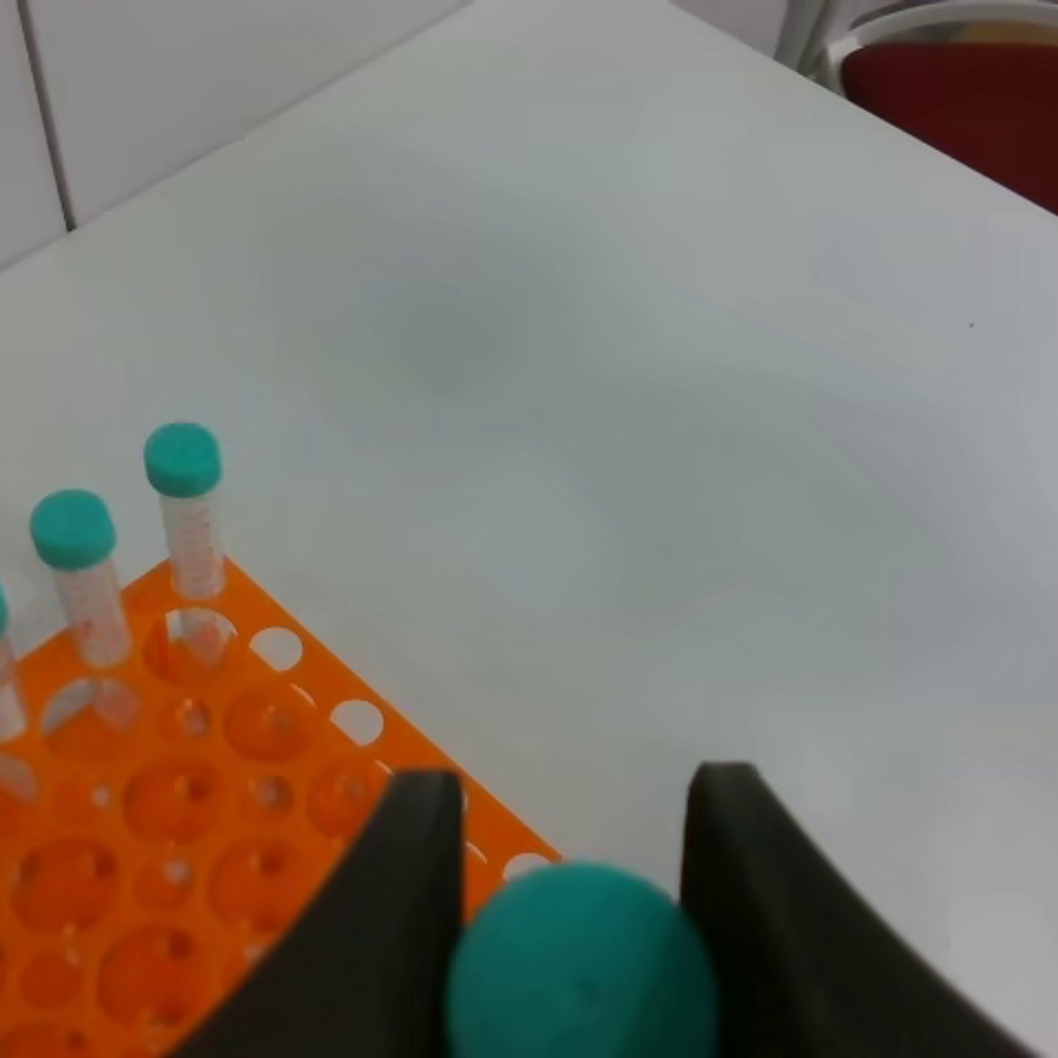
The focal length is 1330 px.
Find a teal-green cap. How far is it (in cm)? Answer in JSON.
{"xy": [181, 461], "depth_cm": 36.1}
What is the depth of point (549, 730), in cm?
44.6
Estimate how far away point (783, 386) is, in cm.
55.8
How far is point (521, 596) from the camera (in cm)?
47.6
